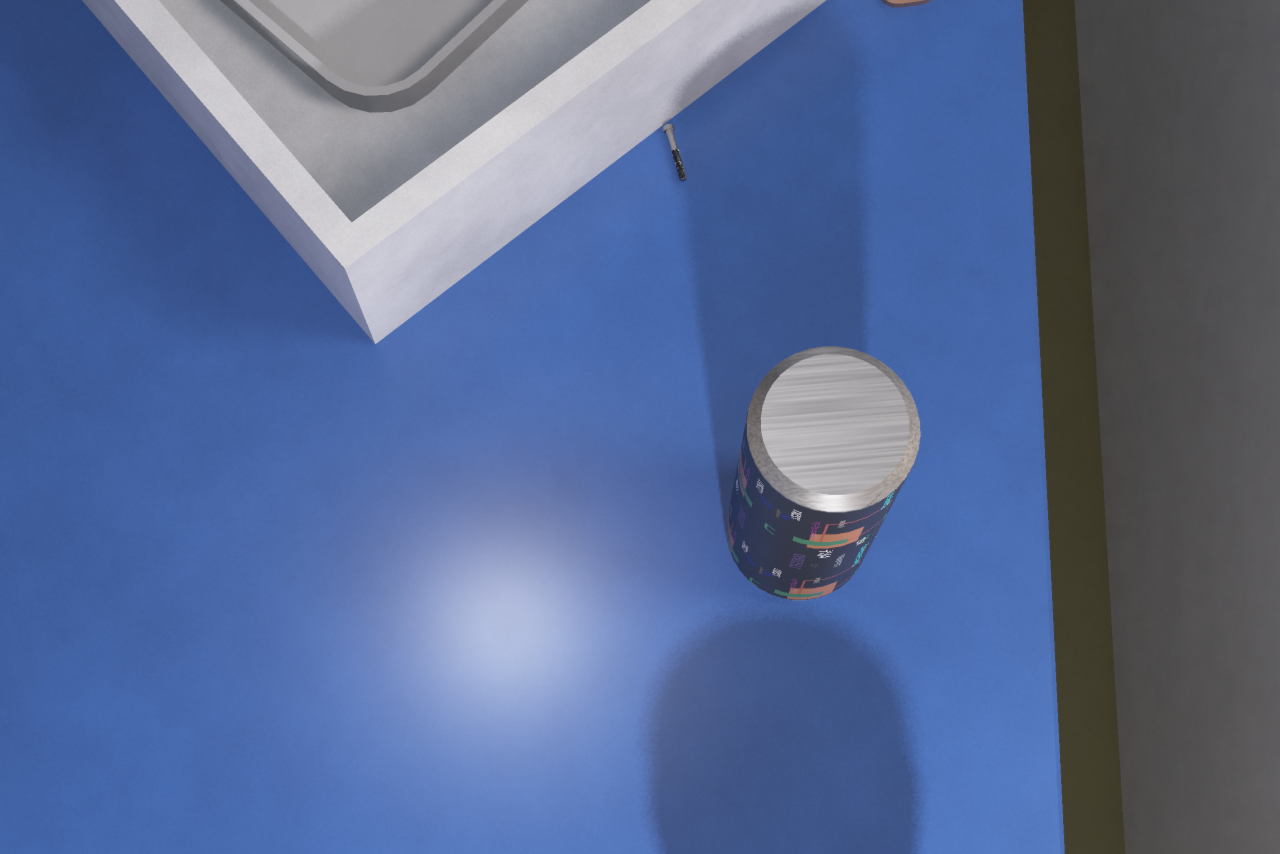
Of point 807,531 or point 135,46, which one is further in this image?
point 135,46

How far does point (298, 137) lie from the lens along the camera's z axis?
0.705 m

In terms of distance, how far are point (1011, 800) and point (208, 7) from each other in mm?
447

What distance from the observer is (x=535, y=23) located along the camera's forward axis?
2.367 ft

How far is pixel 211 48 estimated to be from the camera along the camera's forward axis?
718 mm

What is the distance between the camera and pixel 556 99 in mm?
630

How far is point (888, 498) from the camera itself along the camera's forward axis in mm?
535

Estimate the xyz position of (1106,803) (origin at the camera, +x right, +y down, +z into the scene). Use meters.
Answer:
(0.375, 0.303, 1.413)

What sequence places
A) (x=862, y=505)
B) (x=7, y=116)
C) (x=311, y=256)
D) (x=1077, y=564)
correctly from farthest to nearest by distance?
1. (x=1077, y=564)
2. (x=7, y=116)
3. (x=311, y=256)
4. (x=862, y=505)

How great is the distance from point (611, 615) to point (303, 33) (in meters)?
0.271

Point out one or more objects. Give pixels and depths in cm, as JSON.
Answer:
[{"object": "can", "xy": [819, 470], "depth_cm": 52.7}]

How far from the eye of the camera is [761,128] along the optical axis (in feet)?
2.331

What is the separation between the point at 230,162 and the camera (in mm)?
678

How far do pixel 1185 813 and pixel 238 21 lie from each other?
882 mm

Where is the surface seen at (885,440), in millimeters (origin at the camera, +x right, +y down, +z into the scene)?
(74, 4, 530)

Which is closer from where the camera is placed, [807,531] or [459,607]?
[807,531]

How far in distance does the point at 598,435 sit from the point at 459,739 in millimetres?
125

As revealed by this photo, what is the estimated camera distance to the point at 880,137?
0.709m
